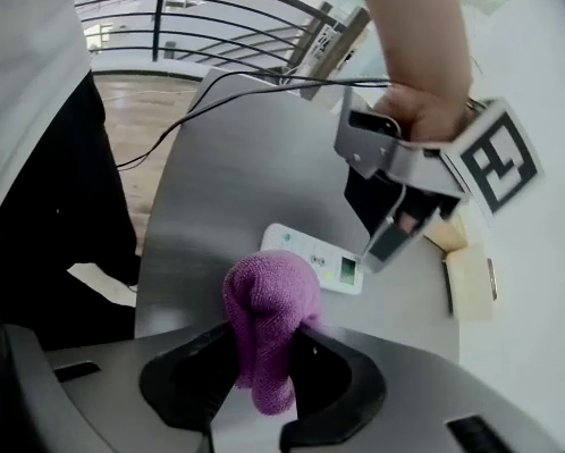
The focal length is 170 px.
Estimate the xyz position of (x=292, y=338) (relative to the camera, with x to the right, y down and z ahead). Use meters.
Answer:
(0.006, 0.059, 0.080)

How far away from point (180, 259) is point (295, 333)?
0.114m

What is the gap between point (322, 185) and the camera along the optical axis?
25.9 centimetres

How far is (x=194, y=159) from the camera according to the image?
0.177m

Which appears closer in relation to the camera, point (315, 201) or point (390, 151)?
point (390, 151)

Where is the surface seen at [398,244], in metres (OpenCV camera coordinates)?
(0.103, 0.015, 0.138)

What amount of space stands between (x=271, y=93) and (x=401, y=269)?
0.431 metres

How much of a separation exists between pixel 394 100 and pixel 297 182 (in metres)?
0.150

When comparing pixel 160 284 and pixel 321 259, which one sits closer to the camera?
pixel 160 284

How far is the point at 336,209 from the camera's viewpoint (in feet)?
0.829

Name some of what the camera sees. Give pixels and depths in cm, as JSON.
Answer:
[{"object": "white rectangular plastic remote control", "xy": [310, 256], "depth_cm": 18.6}, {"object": "bunched purple knitted cloth", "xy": [271, 305], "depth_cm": 7.7}]

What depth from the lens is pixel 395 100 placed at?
0.356 feet

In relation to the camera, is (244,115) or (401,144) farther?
(244,115)

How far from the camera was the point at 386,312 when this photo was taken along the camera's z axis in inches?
9.02

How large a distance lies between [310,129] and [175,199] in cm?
27.8

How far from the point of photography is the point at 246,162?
20.9 centimetres

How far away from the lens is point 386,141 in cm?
11.8

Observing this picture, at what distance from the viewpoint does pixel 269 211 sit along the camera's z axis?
0.196 m
